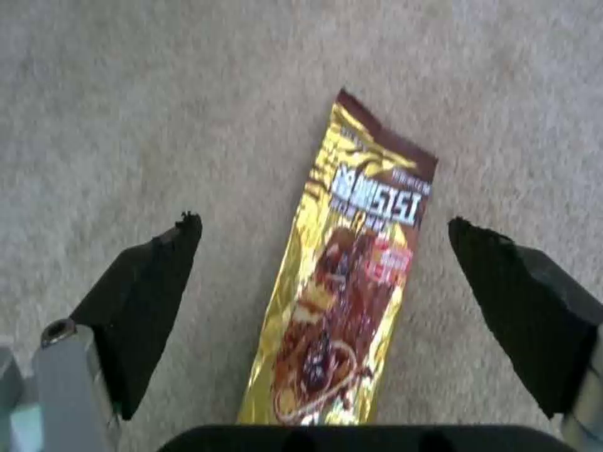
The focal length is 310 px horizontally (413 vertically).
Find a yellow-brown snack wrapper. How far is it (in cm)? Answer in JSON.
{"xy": [336, 300], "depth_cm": 16.7}
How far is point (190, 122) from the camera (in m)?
0.190
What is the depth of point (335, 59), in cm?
22.0
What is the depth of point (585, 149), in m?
0.238
